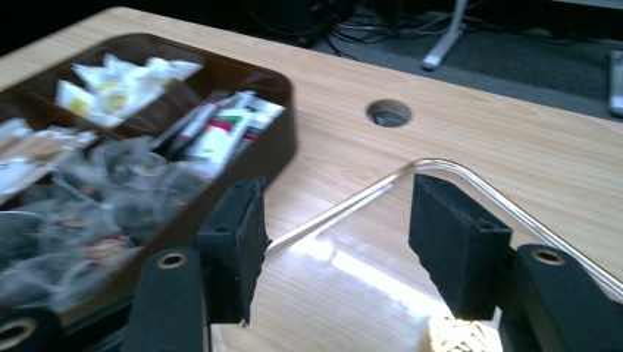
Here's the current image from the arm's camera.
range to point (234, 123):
0.271 meters
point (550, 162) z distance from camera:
0.293 meters
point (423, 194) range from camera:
0.092 meters
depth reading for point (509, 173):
0.286 meters
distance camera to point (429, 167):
0.295 meters
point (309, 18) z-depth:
1.609 meters
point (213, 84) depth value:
0.350 meters
